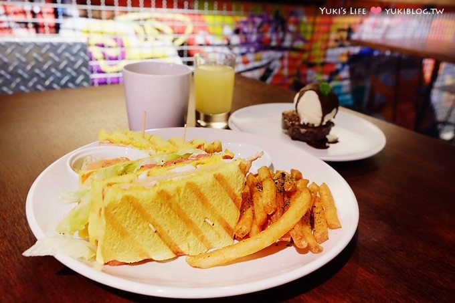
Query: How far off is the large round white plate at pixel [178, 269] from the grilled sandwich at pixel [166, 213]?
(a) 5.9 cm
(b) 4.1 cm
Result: (b) 4.1 cm
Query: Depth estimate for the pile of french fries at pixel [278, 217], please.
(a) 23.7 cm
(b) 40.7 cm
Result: (b) 40.7 cm
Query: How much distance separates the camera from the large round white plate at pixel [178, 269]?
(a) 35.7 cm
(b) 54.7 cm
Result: (a) 35.7 cm
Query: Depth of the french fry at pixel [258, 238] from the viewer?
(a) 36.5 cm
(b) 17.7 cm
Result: (a) 36.5 cm
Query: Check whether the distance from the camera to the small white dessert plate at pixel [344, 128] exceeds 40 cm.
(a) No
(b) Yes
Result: (b) Yes
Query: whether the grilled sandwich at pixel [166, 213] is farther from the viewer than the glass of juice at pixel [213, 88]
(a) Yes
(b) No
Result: (b) No
